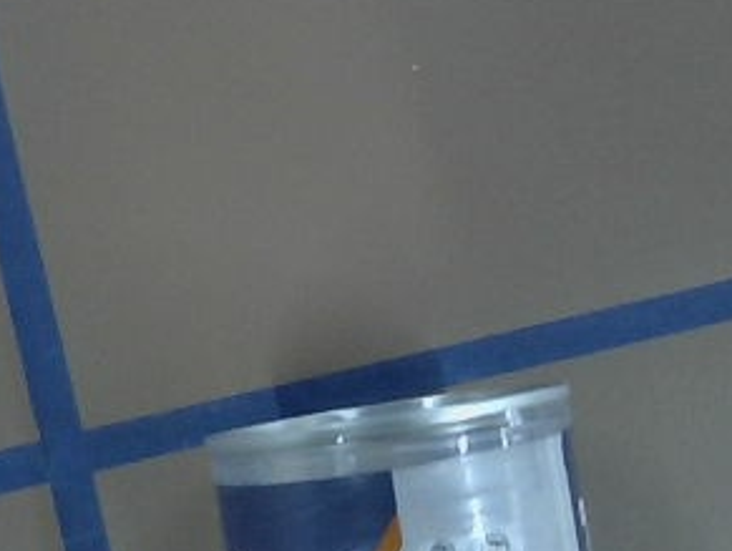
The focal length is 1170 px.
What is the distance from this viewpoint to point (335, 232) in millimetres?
283

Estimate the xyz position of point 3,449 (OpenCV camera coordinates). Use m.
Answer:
(-0.084, 0.040, 0.269)

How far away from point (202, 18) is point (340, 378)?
9.3 centimetres

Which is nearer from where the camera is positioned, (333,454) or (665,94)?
(333,454)

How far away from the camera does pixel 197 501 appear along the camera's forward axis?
27.2 cm

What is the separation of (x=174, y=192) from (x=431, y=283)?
65mm

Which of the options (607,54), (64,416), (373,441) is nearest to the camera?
(373,441)

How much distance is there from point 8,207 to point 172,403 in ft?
0.197

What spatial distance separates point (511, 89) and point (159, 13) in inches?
3.46

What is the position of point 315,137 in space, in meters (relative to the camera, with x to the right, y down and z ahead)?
(-0.012, -0.033, 0.285)

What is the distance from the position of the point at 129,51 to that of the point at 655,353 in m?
0.147

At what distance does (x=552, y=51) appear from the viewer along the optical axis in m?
0.294

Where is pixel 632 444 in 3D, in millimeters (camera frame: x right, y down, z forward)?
(65, 41, 285)

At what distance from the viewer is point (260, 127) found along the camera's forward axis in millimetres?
284

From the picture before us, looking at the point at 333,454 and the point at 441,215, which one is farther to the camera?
the point at 441,215

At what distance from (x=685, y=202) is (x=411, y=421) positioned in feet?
0.401

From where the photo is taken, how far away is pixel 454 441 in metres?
0.204

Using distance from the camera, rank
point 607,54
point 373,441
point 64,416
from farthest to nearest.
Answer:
point 607,54 > point 64,416 > point 373,441

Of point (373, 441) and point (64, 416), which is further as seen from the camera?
point (64, 416)

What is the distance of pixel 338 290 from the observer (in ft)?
0.923

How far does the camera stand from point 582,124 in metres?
0.293

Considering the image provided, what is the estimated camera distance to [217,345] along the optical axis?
277 millimetres

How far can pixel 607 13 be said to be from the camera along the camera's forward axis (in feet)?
0.973
